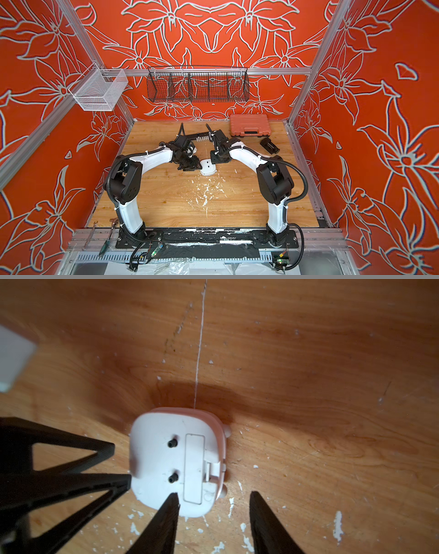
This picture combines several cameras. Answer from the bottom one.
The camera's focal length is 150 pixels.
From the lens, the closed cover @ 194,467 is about 13.6 cm away.
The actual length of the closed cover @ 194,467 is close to 5.9 cm.
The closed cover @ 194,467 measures 1.8 cm across.
